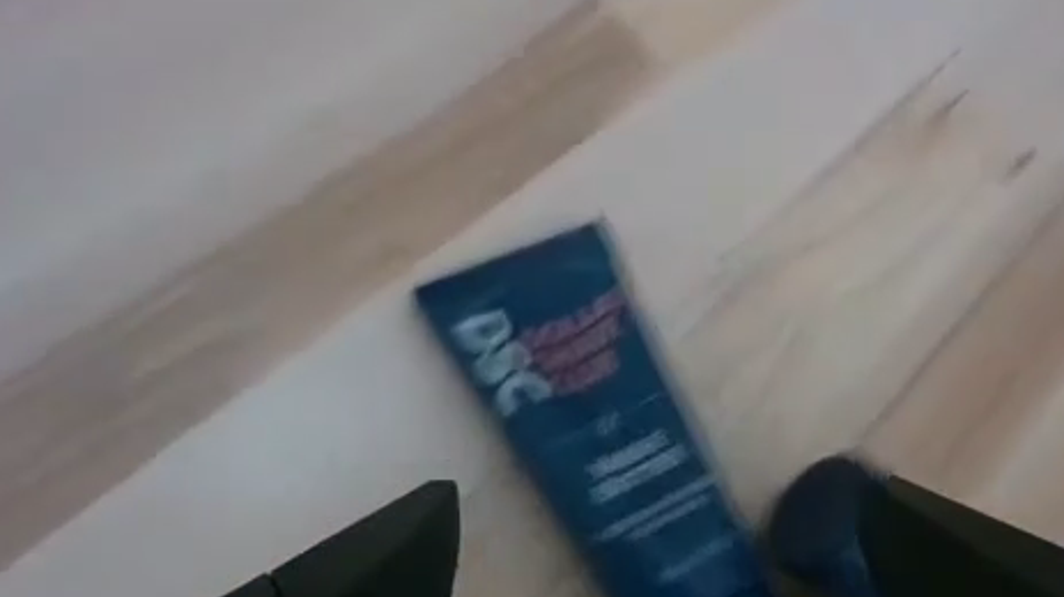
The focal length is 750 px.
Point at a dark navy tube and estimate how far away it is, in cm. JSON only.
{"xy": [534, 318], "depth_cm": 15.1}
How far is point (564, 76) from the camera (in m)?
0.189
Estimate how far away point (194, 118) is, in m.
0.161
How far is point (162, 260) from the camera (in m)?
0.151
